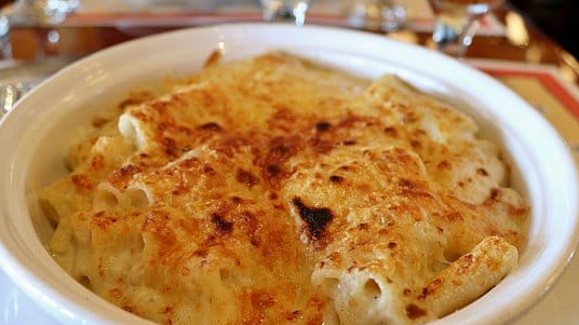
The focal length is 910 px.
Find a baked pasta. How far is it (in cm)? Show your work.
Location: (286, 204)
Edges: (40, 200), (524, 213)
Size in pixels = sqrt((524 - 40)**2 + (213 - 200)**2) = 484 px
Real size ~ 15.5 cm
Distance from the camera = focal length * real size / size in pixels = 910 * 15.5 / 484 = 29.1 cm
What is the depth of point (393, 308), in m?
0.26
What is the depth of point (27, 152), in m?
0.30
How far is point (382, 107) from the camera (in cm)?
34.1
